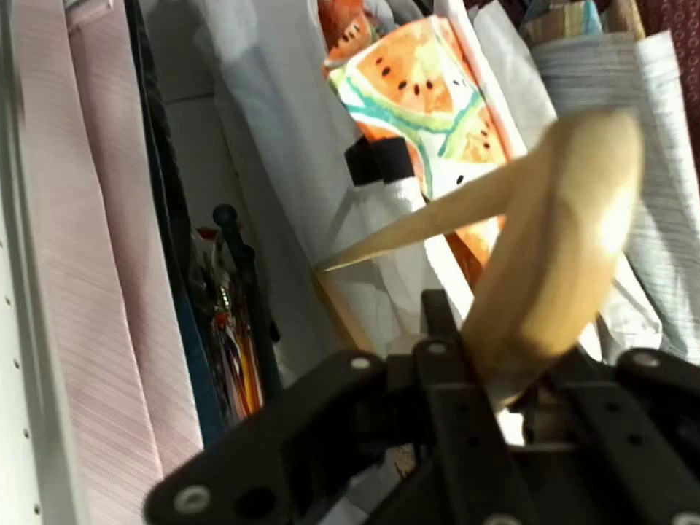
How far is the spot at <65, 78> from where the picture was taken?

approx. 295mm

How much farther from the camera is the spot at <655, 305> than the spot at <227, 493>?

approx. 250mm

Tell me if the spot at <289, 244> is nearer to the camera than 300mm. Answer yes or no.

no

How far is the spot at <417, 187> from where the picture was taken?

approx. 341mm

